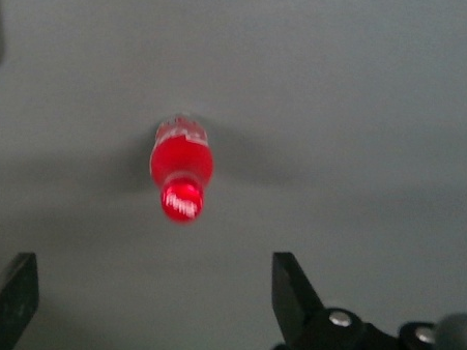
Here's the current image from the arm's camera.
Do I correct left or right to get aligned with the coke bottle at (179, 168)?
right

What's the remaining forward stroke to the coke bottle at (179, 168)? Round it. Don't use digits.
twelve centimetres

